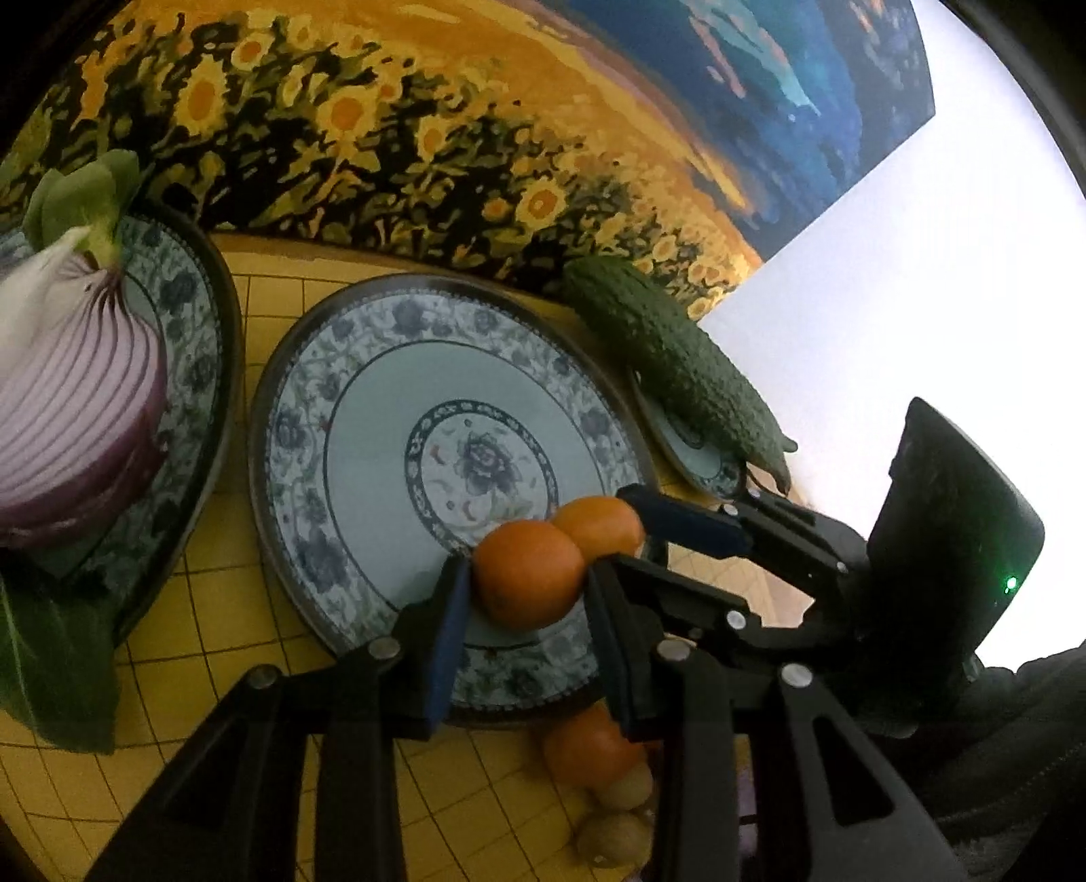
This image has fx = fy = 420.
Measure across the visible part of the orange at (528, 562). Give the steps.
Real size ≈ 3.3 cm
Edges: (525, 520), (534, 629)
Size in the image = √((534 − 525)² + (629 − 520)²) = 109 px
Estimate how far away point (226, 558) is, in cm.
9.2
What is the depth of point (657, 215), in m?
0.214
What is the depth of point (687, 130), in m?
0.156
